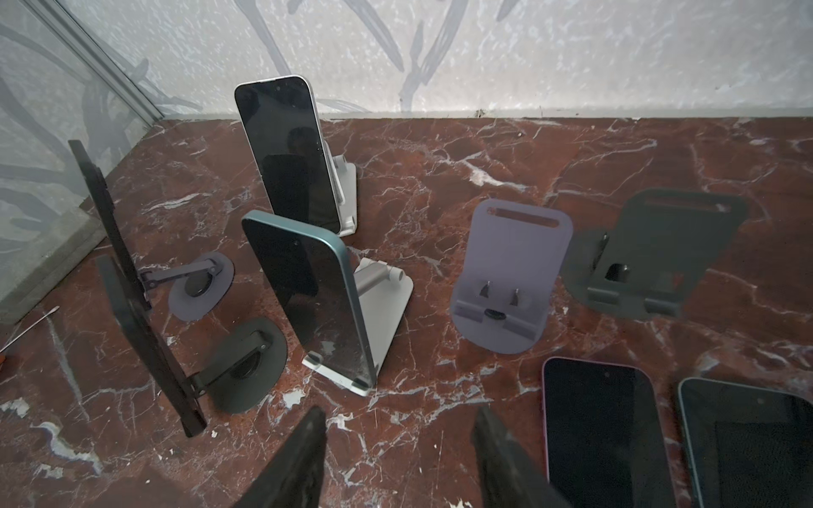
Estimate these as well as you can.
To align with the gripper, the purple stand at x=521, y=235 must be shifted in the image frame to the left.
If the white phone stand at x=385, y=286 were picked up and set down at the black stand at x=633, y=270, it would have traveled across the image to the right.
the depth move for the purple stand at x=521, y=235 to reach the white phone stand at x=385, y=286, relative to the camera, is farther
